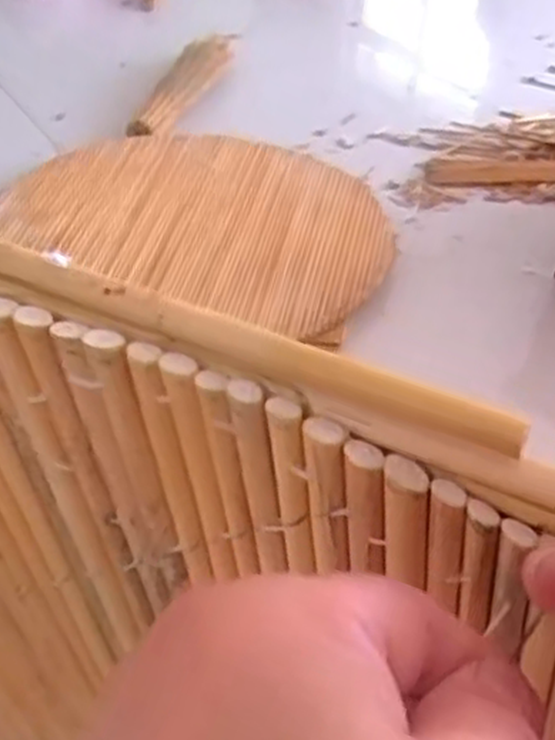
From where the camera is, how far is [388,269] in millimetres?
1221

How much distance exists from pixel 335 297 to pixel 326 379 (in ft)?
3.184

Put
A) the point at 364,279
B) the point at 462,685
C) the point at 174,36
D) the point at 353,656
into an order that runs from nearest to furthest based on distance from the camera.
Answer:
1. the point at 353,656
2. the point at 462,685
3. the point at 364,279
4. the point at 174,36

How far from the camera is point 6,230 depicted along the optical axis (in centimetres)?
121.7

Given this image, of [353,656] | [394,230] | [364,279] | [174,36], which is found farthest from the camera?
[174,36]

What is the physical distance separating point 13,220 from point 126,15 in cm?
93.4

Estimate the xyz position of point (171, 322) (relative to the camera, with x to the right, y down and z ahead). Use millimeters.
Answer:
(-21, -9, 175)

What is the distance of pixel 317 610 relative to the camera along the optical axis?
115mm

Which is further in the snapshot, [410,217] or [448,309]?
[410,217]

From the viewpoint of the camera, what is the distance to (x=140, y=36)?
2.060 m

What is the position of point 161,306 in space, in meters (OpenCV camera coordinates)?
(-0.023, -0.013, 0.175)

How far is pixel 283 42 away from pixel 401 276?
117.7 centimetres

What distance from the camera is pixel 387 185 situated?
1.440 metres

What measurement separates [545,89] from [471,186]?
1.546 ft

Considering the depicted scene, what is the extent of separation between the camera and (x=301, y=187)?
4.203ft

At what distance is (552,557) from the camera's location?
0.499ft

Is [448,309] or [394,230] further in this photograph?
[394,230]

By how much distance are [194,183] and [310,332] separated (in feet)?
1.207

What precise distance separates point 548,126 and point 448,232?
471mm

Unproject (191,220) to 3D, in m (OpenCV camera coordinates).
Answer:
(-0.121, -0.210, 1.234)

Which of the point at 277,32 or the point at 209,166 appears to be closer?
the point at 209,166

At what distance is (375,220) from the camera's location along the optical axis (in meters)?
1.292

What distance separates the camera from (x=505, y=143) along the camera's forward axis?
1.544 m
